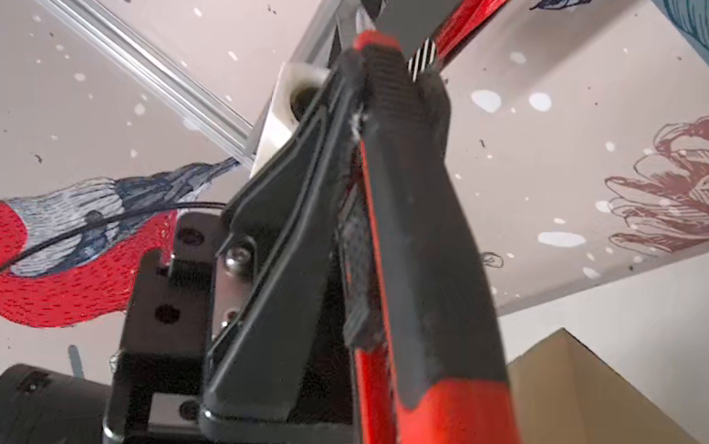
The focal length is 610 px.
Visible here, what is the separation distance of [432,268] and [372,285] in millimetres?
17

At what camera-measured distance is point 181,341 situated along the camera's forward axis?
0.170m

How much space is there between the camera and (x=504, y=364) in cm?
8.2

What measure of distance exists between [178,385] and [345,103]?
88 millimetres

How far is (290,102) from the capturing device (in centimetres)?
23.3

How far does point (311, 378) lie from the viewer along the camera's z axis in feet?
0.502

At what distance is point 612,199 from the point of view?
0.652m

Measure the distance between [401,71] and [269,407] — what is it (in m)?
0.078

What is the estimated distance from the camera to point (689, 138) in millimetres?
549

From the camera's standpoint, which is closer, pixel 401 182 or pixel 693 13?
pixel 401 182

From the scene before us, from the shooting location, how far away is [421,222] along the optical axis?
0.320ft

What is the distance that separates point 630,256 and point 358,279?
0.667 metres

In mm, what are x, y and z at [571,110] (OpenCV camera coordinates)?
(219, -103, 604)

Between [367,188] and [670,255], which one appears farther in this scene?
[670,255]

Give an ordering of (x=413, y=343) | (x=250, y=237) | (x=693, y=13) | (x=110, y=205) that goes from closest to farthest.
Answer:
(x=413, y=343) → (x=250, y=237) → (x=693, y=13) → (x=110, y=205)

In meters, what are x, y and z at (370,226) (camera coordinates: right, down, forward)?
(0.003, 0.001, 0.114)

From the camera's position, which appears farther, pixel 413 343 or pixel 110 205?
pixel 110 205

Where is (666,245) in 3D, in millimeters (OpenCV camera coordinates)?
(349, 25, 653)

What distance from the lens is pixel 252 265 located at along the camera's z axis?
17.2 cm

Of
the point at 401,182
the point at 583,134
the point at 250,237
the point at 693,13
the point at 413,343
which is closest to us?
the point at 413,343

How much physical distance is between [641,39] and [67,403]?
497 millimetres

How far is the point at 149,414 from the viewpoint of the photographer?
0.161 m

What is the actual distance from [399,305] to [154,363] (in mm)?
100
